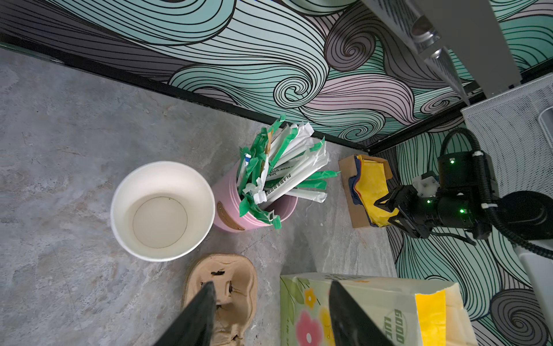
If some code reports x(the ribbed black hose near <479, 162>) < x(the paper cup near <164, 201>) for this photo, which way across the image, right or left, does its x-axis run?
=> left
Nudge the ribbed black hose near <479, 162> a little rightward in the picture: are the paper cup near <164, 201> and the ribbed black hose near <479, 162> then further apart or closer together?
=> further apart
